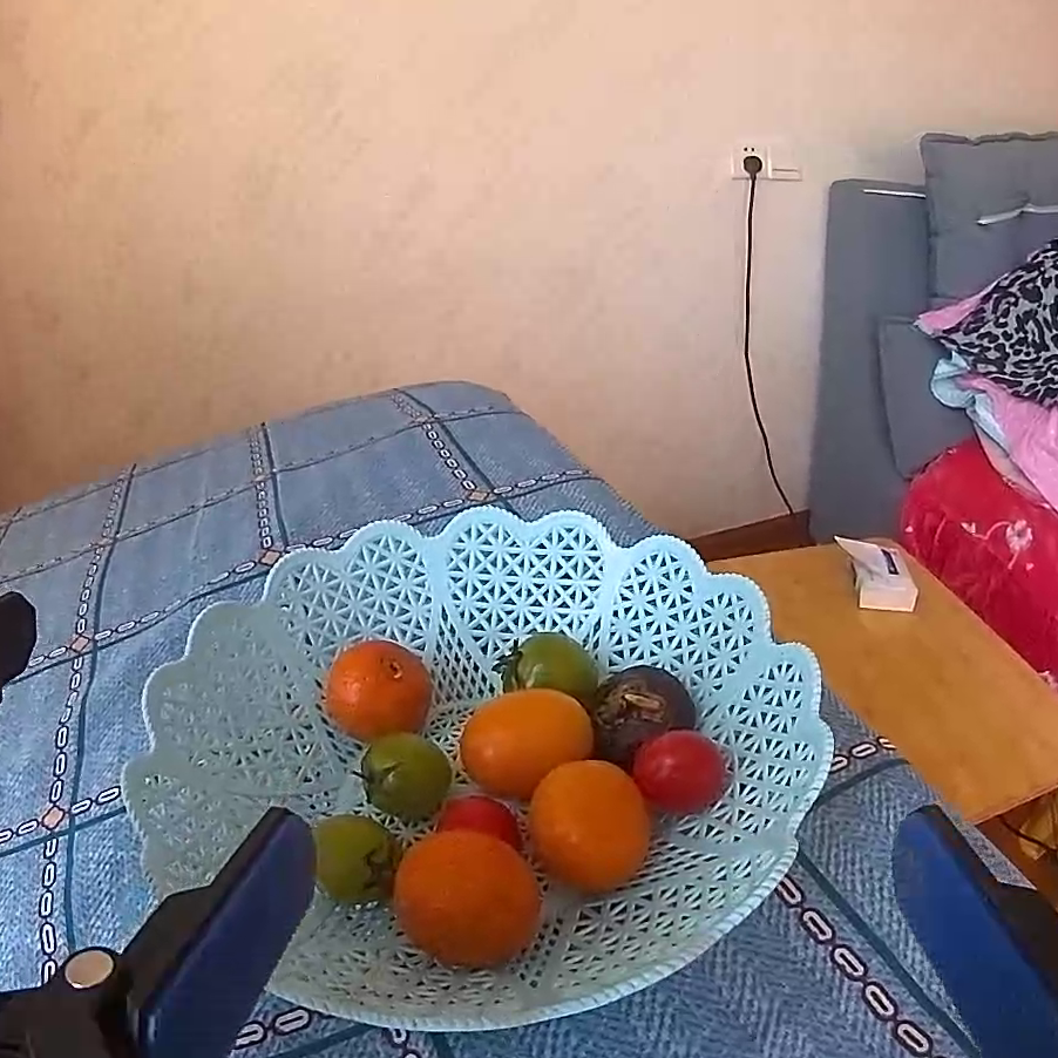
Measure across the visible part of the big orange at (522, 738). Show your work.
Actual size ≈ 4.3 cm
Endpoints: (469, 776), (577, 701)
Size in the image = √((577 − 469)² + (776 − 701)²) = 131 px
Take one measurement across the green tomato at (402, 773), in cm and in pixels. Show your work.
Actual size ≈ 2.9 cm
Endpoints: (361, 760), (447, 789)
Size in the image = √((447 − 361)² + (789 − 760)²) = 91 px
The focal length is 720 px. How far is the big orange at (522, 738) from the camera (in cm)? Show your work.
Distance from the camera = focal length × actual size / size in the image = 720 × 4.3 / 131 = 23.6 cm
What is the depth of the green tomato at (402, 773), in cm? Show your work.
Distance from the camera = focal length × actual size / size in the image = 720 × 2.9 / 91 = 22.9 cm
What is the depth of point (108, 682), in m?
0.301
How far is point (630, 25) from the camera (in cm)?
95.8
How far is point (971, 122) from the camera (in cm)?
126.5
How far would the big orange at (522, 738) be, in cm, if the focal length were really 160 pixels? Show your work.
Distance from the camera = focal length × actual size / size in the image = 160 × 4.3 / 131 = 5.3 cm
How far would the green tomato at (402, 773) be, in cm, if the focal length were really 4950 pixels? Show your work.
Distance from the camera = focal length × actual size / size in the image = 4950 × 2.9 / 91 = 157.7 cm
